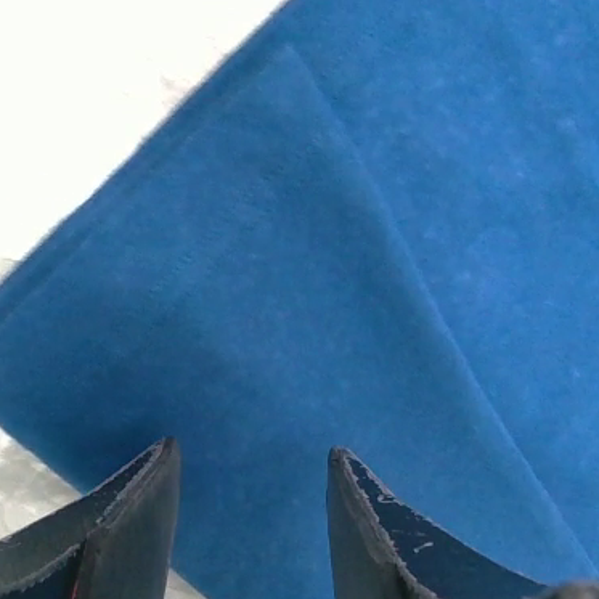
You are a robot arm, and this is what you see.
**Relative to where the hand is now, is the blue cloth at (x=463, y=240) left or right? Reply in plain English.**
Right, judging by the image.

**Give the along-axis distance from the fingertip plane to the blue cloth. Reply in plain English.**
2.8 in more.

